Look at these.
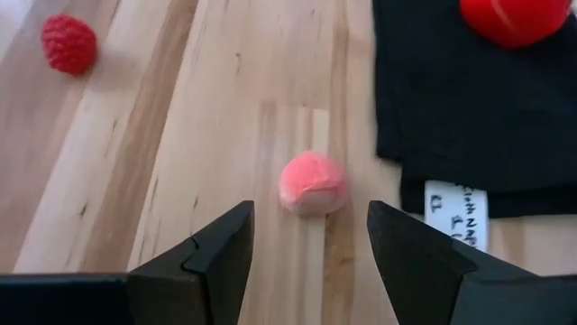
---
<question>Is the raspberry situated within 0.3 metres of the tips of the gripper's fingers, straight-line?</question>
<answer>Yep</answer>
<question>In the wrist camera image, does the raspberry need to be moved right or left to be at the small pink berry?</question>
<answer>Right</answer>
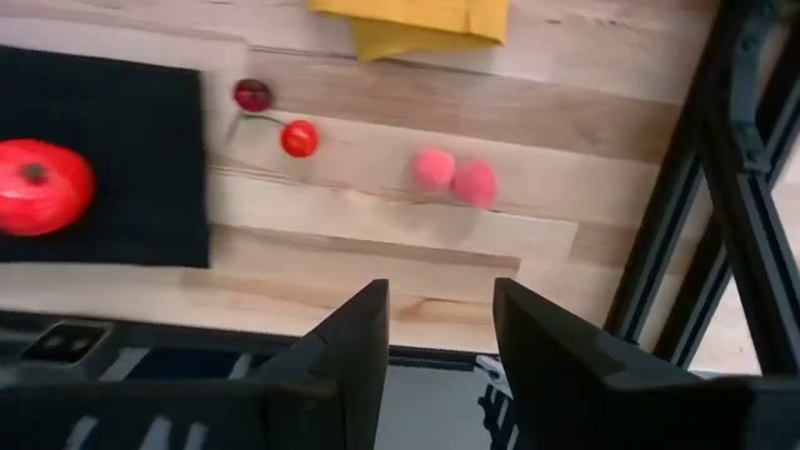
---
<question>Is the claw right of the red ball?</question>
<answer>Yep</answer>
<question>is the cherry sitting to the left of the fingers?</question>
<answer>Yep</answer>
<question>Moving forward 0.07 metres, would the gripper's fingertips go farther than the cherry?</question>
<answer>Nope</answer>
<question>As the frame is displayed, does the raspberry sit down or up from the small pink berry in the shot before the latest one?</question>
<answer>Up</answer>
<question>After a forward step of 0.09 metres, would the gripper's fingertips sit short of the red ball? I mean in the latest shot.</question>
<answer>Yep</answer>
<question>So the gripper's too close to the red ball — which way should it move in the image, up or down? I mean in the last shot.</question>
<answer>Down</answer>
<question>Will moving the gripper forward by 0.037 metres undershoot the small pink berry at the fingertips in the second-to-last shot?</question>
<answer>Nope</answer>
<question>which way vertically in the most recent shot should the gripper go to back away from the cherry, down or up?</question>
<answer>Down</answer>
